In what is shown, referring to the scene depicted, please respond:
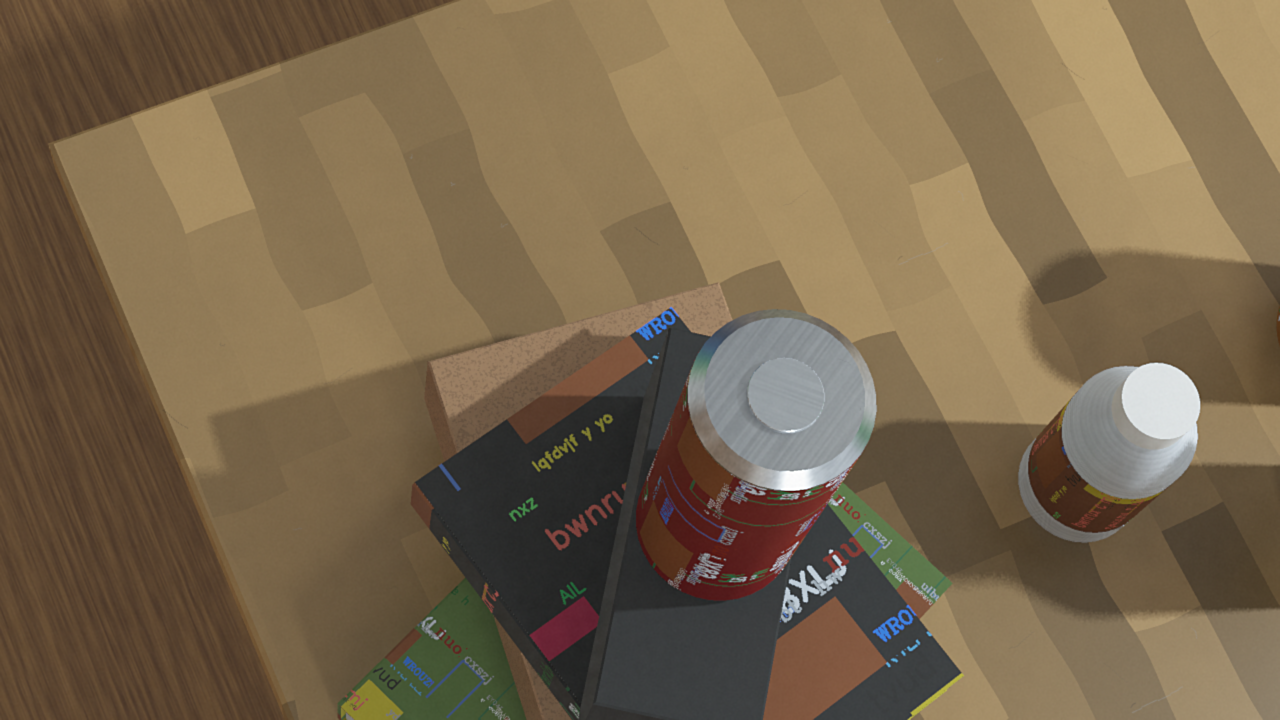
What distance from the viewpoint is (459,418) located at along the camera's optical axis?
0.881 m

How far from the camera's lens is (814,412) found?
645mm

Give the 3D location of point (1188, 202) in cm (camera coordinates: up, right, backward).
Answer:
(6.9, 24.0, -103.1)

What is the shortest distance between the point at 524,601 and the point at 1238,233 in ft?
1.267

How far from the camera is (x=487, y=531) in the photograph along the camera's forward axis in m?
0.841

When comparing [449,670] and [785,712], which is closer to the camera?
[785,712]

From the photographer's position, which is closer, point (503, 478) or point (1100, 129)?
point (503, 478)

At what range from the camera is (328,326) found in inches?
38.00

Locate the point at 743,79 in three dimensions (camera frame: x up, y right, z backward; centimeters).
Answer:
(12.2, 4.5, -102.6)

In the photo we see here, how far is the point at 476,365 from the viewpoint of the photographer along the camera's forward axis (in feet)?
2.918

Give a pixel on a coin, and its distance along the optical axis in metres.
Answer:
(785, 395), 0.646 metres

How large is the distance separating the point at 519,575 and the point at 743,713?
118 mm

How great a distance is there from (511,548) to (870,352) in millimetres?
218

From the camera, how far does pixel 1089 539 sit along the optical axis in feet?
3.174

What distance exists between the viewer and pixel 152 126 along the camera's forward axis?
986mm

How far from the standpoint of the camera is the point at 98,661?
1657 mm

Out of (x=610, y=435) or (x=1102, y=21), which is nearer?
(x=610, y=435)

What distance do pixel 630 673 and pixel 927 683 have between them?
0.137 m

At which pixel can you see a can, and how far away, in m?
(744, 471), 0.642 m
